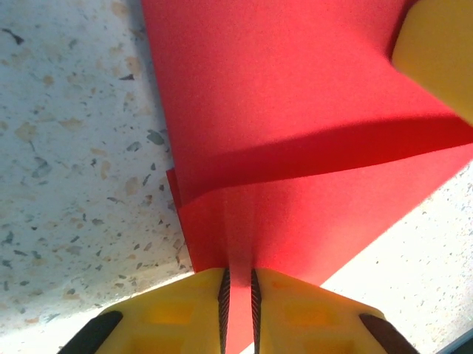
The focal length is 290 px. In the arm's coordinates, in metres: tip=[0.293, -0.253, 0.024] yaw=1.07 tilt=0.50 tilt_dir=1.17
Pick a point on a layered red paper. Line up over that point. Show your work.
Layered red paper: at (306, 145)
Where the gripper would land: (229, 266)
Gap right in the image ≈ 0.024 m
Gap up in the image ≈ 0.042 m
Image right, in the arm's axes = (cos(yaw), sin(yaw)) = (cos(1.07), sin(1.07)) = (0.480, 0.877)
Image up, in the arm's axes = (-sin(yaw), cos(yaw)) = (-0.877, 0.480)
Move = gap right × image right + gap up × image up = 0.024 × (0.480, 0.877) + 0.042 × (-0.877, 0.480) = (-0.025, 0.041) m
Target = tip + move = (0.293, -0.253) + (-0.025, 0.041) = (0.268, -0.212) m
Distance to move = √((-0.025)² + 0.041²) = 0.048 m
Already lined up (within 0.02 m)? 0.048 ≥ 0.02, so no
